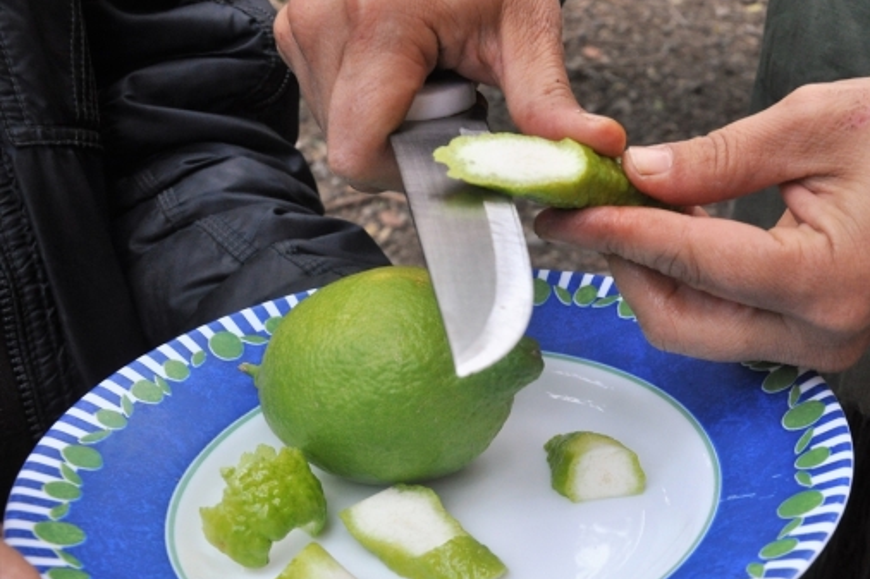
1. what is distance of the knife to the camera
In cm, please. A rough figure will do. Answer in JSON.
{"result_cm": 55}
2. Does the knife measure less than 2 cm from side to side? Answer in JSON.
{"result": false}
